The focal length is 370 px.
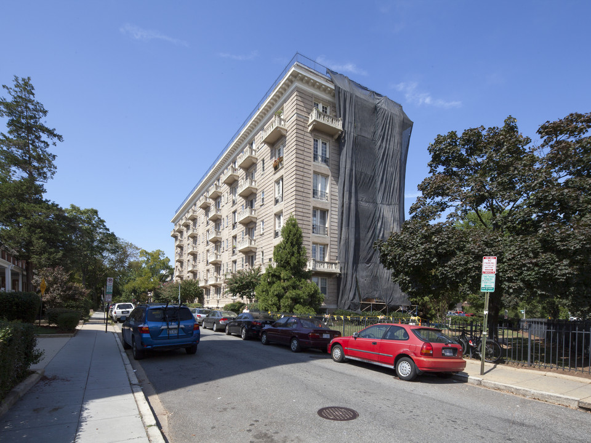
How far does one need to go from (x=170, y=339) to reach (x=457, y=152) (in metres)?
12.4

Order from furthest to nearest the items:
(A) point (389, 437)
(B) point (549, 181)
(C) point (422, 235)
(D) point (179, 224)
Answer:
(D) point (179, 224), (C) point (422, 235), (B) point (549, 181), (A) point (389, 437)

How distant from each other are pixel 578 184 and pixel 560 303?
17785 millimetres

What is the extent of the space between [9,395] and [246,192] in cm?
3194

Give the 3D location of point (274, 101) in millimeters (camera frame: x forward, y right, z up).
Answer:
(33562, -1905, 10742)

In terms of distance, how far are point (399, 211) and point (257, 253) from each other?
43.9ft

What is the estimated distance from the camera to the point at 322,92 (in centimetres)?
3164

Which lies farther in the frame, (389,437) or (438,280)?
(438,280)

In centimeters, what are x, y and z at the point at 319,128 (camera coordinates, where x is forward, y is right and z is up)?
(3072, 200, 761)

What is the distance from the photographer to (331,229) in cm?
3073

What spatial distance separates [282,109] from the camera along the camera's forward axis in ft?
107

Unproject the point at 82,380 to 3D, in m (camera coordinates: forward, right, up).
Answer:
(8.31, -4.74, -3.54)

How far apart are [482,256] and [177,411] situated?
1013 centimetres

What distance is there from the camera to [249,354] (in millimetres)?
13000

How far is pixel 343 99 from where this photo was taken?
3116 centimetres

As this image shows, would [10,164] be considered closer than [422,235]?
No

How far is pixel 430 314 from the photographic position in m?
32.9

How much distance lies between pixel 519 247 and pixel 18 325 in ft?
42.3

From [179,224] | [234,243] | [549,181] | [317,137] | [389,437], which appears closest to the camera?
[389,437]

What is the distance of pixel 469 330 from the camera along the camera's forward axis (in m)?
13.4

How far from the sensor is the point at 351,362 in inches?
478

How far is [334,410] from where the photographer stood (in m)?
6.46
